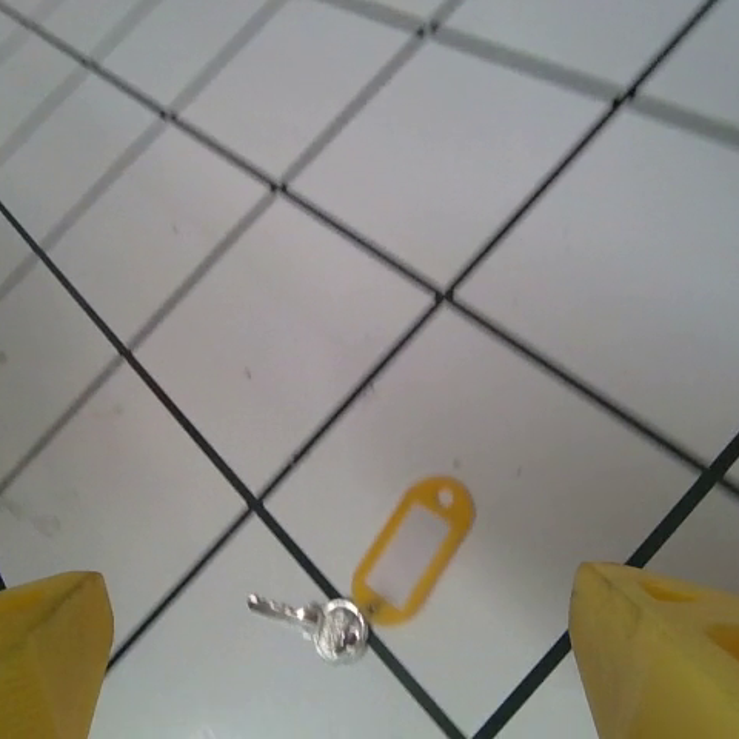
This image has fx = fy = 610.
how far the loose key at (322, 624) from gripper fingers
Use cm. Return JSON.
=> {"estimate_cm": 10.6}
Please estimate the fingertips' distance from the yellow tag at (413, 551). Use cm. Return JSON.
=> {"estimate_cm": 10.0}
